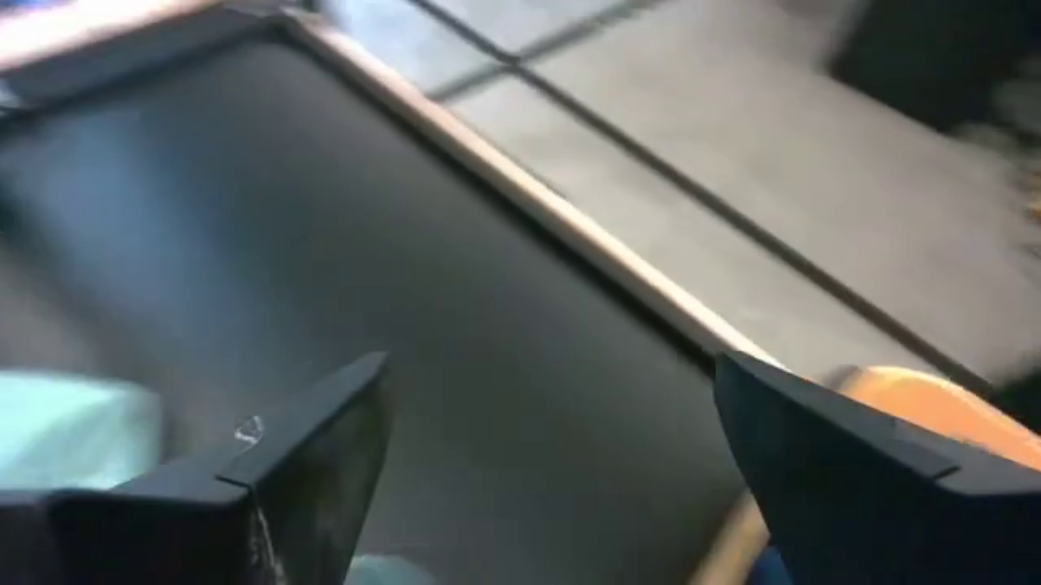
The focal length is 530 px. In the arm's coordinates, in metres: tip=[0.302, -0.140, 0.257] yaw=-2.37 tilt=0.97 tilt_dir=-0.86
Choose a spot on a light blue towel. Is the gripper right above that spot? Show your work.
Light blue towel: pixel (82, 423)
Spot straight below the gripper: (501, 567)
Offset right in the picture ≈ -0.256 m
Offset up in the picture ≈ 0.066 m
Picture right, in the arm's axes = (cos(yaw), sin(yaw)) = (cos(-2.37), sin(-2.37)) = (-0.717, -0.697)
Picture up, in the arm's axes = (-sin(yaw), cos(yaw)) = (0.697, -0.717)
Move = offset right · picture right + offset up · picture up = -0.256 · (-0.717, -0.697) + 0.066 · (0.697, -0.717) = (0.230, 0.131) m
New position = tip + move = (0.302, -0.140) + (0.230, 0.131) = (0.532, -0.009) m
Length of the move = √(0.230² + 0.131²) = 0.265 m
Lined up (within 0.02 m)? 0.265 ≥ 0.02, so no
